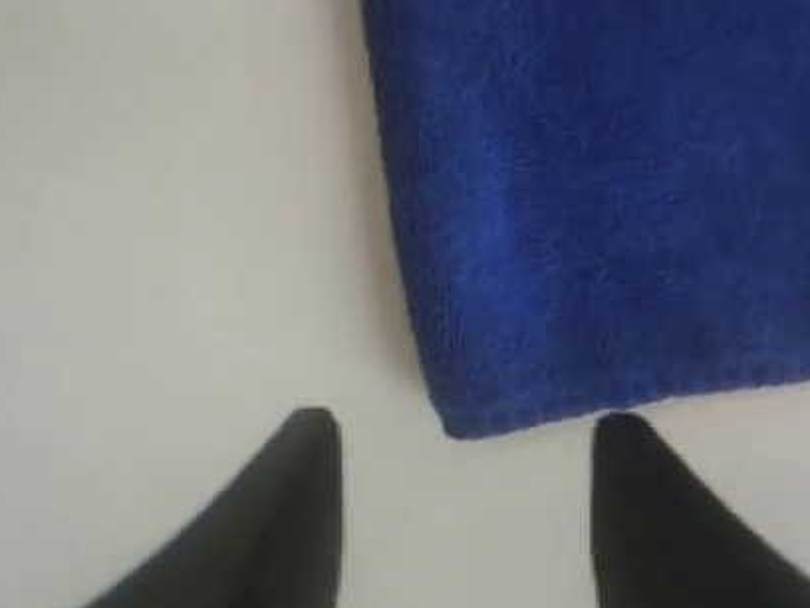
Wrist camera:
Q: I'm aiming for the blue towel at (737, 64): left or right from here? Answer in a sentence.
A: In the photo, the blue towel is found to the right of the gripper.
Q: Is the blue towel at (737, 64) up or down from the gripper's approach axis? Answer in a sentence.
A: In the gripper's own frame, the vertical direction toward the blue towel at (737, 64) is up.
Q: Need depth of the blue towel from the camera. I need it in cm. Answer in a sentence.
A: The blue towel is at a depth of 19.3 centimetres.
